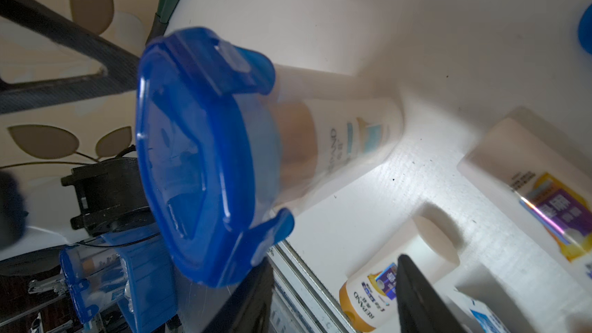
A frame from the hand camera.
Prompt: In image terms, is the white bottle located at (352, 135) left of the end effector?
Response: No.

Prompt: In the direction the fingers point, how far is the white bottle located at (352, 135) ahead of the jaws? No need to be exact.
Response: Approximately 4cm.

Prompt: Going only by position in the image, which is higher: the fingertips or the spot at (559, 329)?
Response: The fingertips.

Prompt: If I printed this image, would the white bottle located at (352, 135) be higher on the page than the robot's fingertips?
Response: Yes.

